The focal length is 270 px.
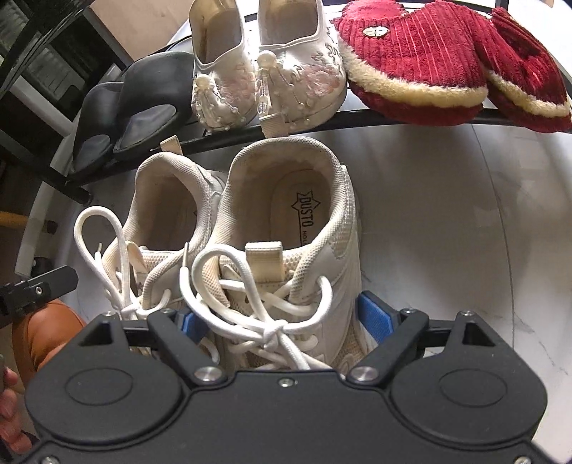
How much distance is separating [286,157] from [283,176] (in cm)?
1.4

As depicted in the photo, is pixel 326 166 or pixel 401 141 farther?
pixel 401 141

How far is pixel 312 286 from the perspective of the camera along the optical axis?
0.109 metres

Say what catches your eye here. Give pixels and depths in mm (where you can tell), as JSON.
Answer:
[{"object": "cream lace-up sneaker", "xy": [293, 221]}, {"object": "matching sneaker", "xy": [161, 200], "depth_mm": 199}]

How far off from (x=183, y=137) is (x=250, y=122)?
0.089 metres

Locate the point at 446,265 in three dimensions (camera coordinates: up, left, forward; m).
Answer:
(-0.024, -0.130, 0.191)

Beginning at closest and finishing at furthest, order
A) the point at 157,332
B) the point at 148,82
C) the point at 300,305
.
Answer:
the point at 157,332 < the point at 300,305 < the point at 148,82

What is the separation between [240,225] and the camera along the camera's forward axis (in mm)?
149

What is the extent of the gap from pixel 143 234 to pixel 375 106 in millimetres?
207

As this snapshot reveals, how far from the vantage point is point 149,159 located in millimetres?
173

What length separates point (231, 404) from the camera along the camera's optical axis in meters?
0.047

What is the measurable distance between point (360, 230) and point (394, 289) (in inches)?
2.28

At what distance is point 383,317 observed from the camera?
0.102 m

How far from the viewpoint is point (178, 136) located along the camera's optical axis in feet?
0.911

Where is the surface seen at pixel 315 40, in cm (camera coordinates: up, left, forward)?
(16.9, -2.4, 18.5)

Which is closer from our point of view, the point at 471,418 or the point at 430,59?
the point at 471,418

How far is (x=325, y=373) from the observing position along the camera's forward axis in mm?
58

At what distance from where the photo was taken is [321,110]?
0.608ft
